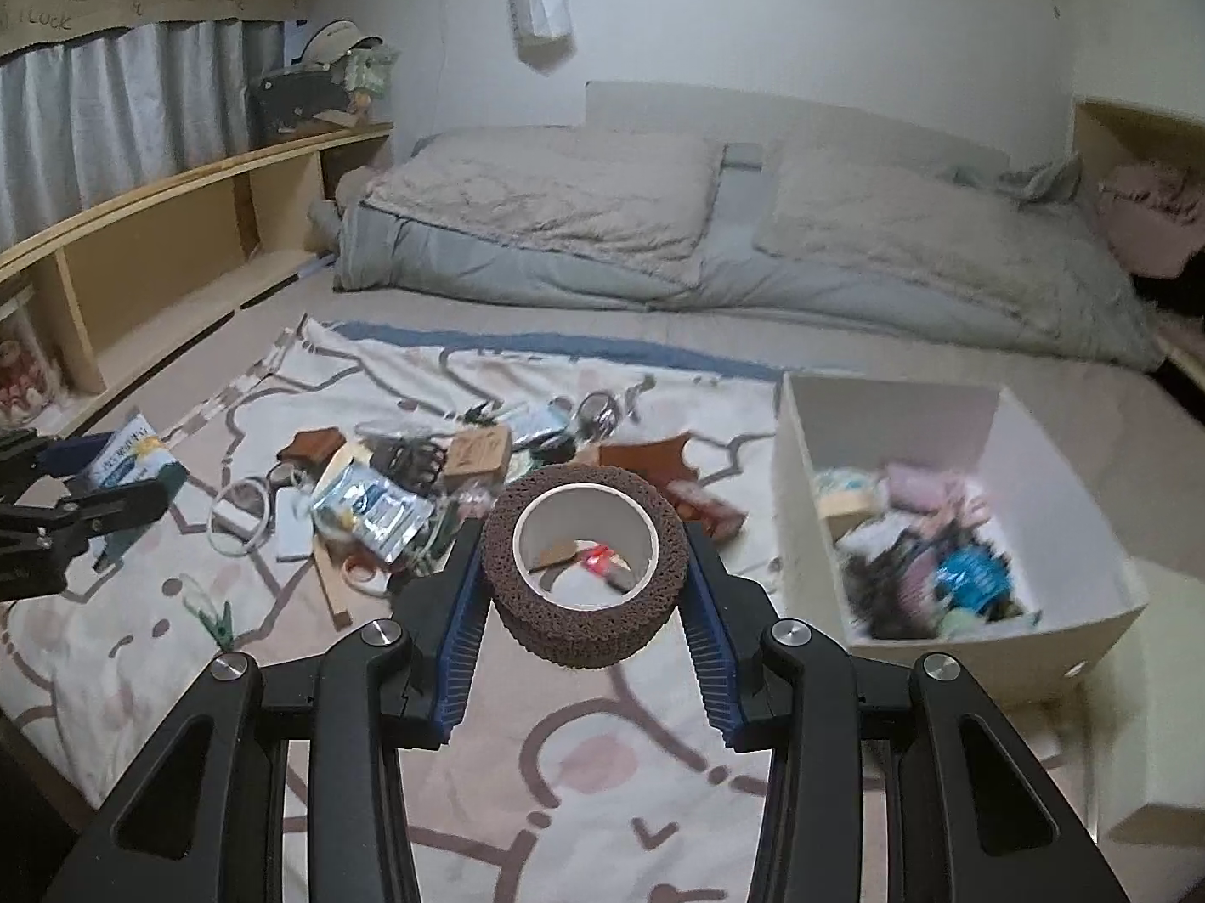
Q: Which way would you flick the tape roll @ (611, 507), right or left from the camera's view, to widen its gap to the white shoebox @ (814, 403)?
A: Left
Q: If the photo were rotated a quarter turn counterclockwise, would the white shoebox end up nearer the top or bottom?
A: Top
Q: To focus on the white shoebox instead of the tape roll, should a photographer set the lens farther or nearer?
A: Farther
